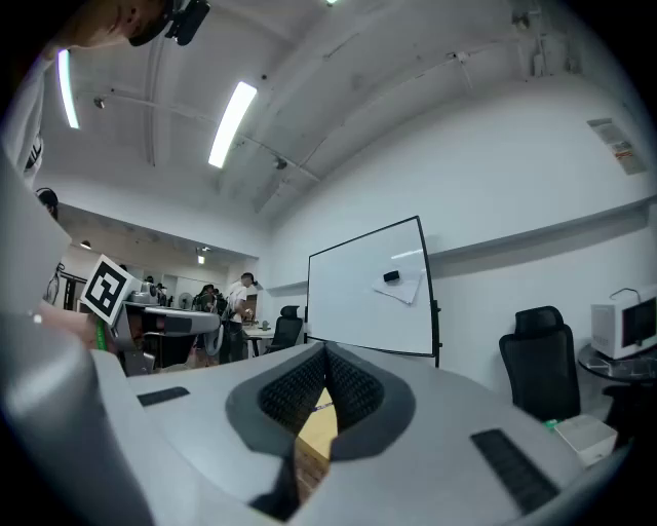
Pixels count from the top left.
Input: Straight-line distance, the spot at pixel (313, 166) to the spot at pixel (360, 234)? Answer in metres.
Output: 1.38
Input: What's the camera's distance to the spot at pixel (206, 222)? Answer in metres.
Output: 2.37
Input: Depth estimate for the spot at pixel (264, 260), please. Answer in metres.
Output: 3.07
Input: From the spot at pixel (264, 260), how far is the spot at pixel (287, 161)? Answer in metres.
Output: 1.95
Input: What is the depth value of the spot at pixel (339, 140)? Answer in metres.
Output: 1.61
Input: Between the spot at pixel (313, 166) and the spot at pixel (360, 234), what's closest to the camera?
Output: spot at pixel (360, 234)
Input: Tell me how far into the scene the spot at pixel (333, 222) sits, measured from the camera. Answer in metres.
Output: 1.81
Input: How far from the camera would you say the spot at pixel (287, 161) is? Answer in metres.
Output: 1.80
